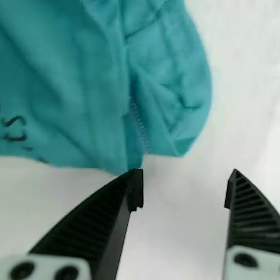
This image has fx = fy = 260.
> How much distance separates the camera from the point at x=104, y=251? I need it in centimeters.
about 8 cm
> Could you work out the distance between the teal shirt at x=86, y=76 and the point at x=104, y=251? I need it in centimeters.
about 8 cm
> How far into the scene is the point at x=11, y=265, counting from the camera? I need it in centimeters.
about 7 cm
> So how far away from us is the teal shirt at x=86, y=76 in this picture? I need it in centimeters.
about 13 cm
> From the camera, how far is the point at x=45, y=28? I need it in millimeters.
about 127 mm
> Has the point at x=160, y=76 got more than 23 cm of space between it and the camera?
no
